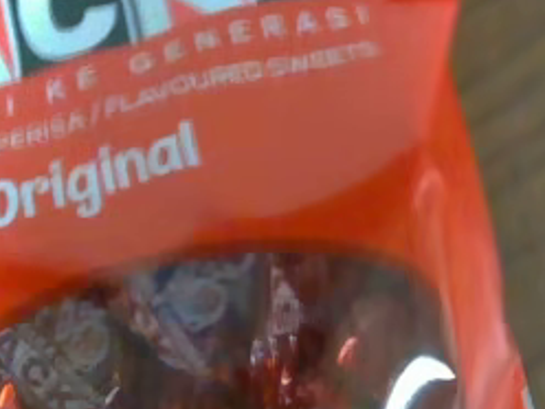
[INFO] distance camera to the surface at (7,181): 0.11 m.
[INFO] nearest pick (the surface at (526,102), the surface at (9,280)): The surface at (9,280).
[INFO] point-to-point distance the surface at (9,280)–the surface at (526,179): 0.09 m.
[INFO] the surface at (526,179) range from camera: 0.12 m.
[INFO] viewer distance to the surface at (25,251): 0.10 m.
